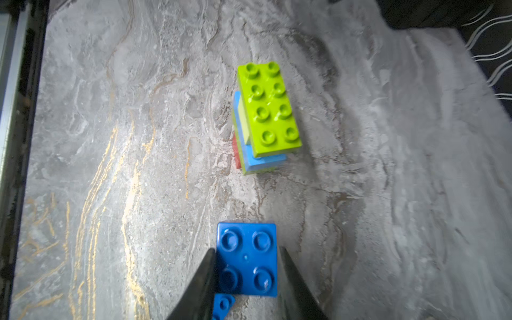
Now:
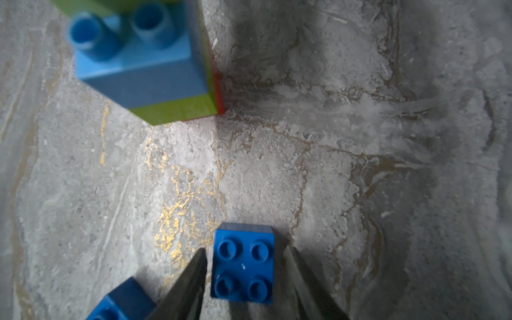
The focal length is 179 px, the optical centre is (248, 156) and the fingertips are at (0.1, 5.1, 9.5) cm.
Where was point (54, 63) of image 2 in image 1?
[149, 131]
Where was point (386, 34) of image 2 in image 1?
[338, 128]
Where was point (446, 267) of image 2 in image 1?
[372, 249]
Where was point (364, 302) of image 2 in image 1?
[338, 270]
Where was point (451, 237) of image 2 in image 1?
[374, 233]
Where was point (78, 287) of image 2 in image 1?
[175, 279]
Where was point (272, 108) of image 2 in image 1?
[285, 165]
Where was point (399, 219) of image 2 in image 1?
[351, 225]
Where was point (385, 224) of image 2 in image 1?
[345, 228]
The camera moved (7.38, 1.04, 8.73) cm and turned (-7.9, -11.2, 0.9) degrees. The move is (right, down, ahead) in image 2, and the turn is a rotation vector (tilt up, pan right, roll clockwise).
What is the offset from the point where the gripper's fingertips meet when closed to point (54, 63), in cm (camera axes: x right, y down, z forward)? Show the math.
Same point in image 1: (149, 131)
Lens distortion: small
Corrected for the turn = (149, 131) rotated by (7.9, 11.2, -0.9) degrees = (188, 110)
Shift in x = 188 - 54 = 134 px
Pixels from centre = 188 - 248 = -60 px
Depth = (focal length × move right - pixels from centre × move ahead) / shift = (179 × 7.38 - (-60) × 8.73) / 134 = (1321.02 - (-523.8)) / 134 = 1844.82 / 134 = 13.8 cm
Right of the camera ≈ -14.9 cm
Down from the camera ≈ -6.7 cm
From the fingertips = (right, down, depth) - fingertips = (-14.9, -6.7, 13.8) - (0.1, 5.1, 9.5) = (-15.0, -11.8, 4.3) cm
Between the fingers? no
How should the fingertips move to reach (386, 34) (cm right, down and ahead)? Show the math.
Same point in image 1: (338, 128)
Lens distortion: small
Corrected for the turn = (338, 128) rotated by (7.9, 11.2, -0.9) degrees = (391, 94)
Shift in y = 94 - 34 = 60 px
Pixels from centre = 94 - 156 = -62 px
Depth = (focal length × move down - pixels from centre × move ahead) / shift = (179 × 1.04 - (-62) × 8.73) / 60 = (186.16 - (-541.26)) / 60 = 727.42 / 60 = 12.1 cm
Right of the camera ≈ 9.4 cm
Down from the camera ≈ -7.7 cm
From the fingertips = (right, down, depth) - fingertips = (9.4, -7.7, 12.1) - (0.1, 5.1, 9.5) = (9.3, -12.8, 2.6) cm
Between the fingers? no
